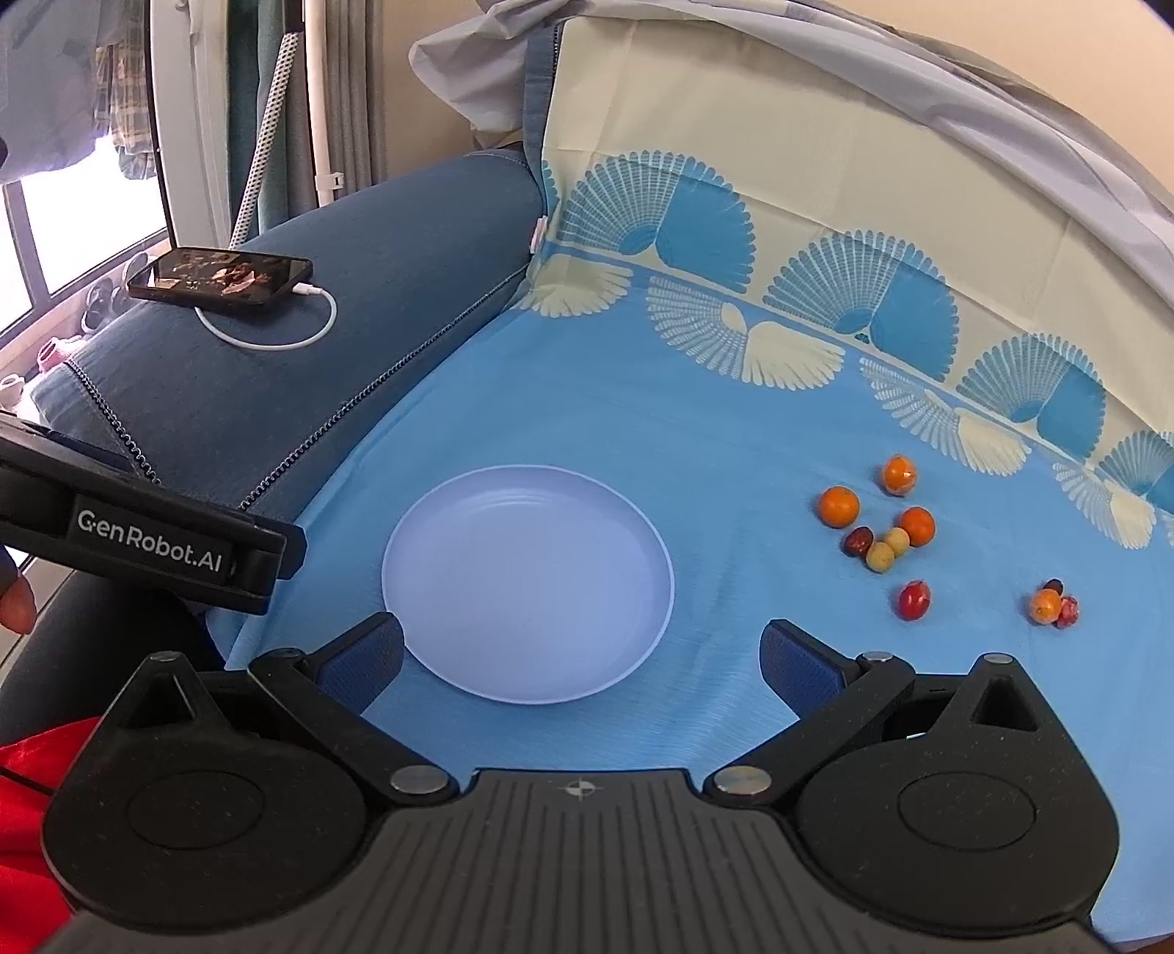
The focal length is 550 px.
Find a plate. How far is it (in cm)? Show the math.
Position in the image: (527, 584)
Opposite edges: (382, 584), (673, 584)
Span in pixels = 673 − 382 = 291 px
Physical span ≈ 19.7 cm
Distance = focal length × physical span / span in pixels = 550 × 19.7 / 291 = 37.2 cm
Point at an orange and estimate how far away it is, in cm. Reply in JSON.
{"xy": [837, 508], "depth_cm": 44.6}
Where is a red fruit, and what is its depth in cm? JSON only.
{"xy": [915, 597], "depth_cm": 37.9}
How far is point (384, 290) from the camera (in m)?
0.445
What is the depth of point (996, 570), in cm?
43.0
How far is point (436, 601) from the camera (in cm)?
36.0
